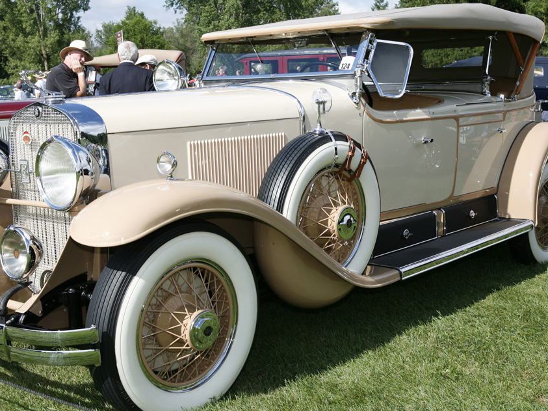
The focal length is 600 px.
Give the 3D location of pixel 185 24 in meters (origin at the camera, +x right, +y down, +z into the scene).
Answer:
(-8.03, -16.41, 54.31)

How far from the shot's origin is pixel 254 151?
331 cm

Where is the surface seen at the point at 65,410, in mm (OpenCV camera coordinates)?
(-941, 928, 2681)

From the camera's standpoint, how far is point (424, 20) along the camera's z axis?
11.9 feet

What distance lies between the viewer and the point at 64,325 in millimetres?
3014

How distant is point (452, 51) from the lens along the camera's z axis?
4.82m

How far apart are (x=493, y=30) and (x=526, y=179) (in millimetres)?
1115

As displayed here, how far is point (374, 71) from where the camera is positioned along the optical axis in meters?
3.70

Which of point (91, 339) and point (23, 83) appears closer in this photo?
point (91, 339)

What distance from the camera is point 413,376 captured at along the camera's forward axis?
2.97m

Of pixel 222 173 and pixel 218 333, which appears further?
pixel 222 173

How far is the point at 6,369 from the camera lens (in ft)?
10.3

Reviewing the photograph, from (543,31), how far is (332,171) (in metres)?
2.84

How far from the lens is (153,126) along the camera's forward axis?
292cm

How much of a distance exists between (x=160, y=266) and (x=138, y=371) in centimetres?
42

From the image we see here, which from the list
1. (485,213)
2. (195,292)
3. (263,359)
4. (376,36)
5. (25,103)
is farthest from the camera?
(25,103)

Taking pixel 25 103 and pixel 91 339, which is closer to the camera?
pixel 91 339

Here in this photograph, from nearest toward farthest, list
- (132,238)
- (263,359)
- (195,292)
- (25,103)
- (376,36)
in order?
(132,238), (195,292), (263,359), (376,36), (25,103)

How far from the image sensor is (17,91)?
23.6 feet

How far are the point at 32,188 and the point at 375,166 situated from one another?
1968mm

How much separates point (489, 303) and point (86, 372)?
8.41ft

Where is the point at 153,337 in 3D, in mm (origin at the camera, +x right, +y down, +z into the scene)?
(-512, 560, 2519)

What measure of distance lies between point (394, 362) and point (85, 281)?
5.31 feet
